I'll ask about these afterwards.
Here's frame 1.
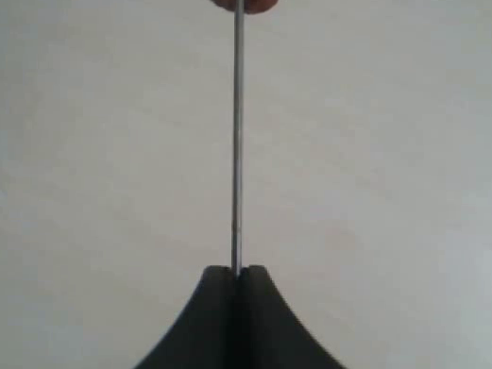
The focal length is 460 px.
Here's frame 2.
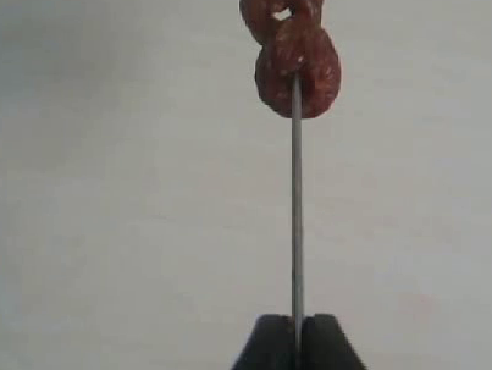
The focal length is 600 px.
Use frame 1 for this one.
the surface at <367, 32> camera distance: 212 mm.
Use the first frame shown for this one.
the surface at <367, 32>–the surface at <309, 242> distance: 102 mm.
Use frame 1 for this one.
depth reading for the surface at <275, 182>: 224 mm.
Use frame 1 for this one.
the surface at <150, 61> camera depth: 210 mm.
